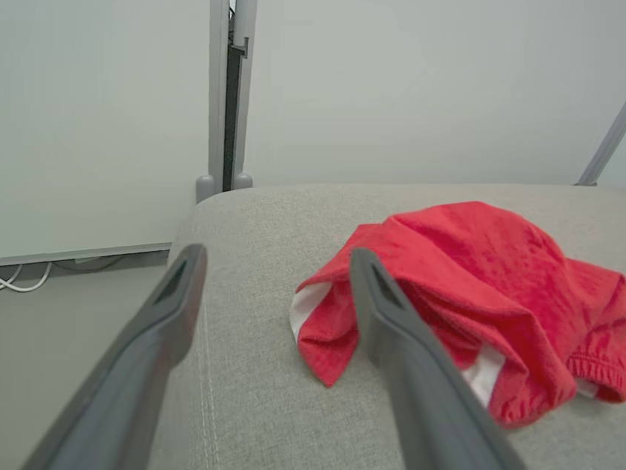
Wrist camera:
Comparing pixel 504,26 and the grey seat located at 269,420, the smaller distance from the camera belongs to the grey seat located at 269,420.
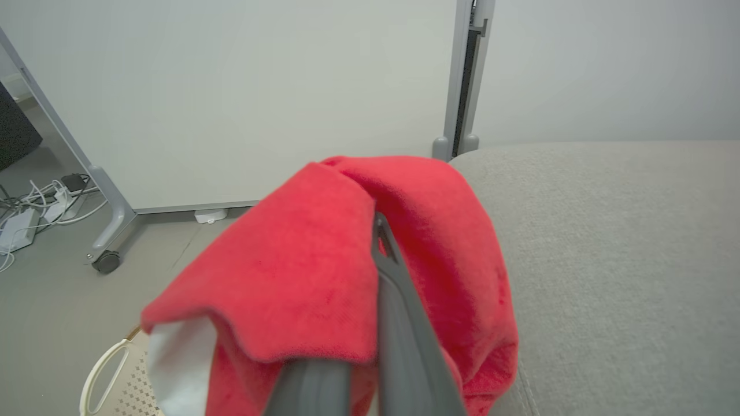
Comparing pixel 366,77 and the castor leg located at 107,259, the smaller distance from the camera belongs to pixel 366,77.
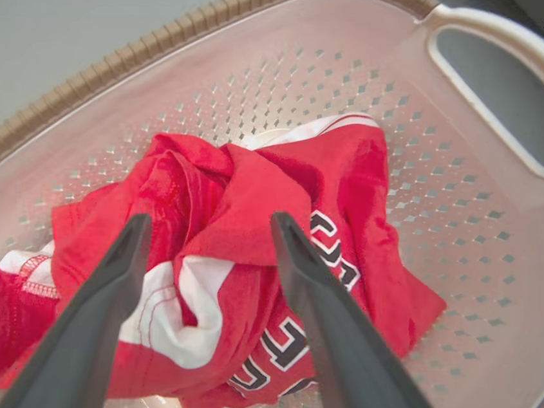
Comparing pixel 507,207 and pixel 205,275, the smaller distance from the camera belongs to pixel 205,275.
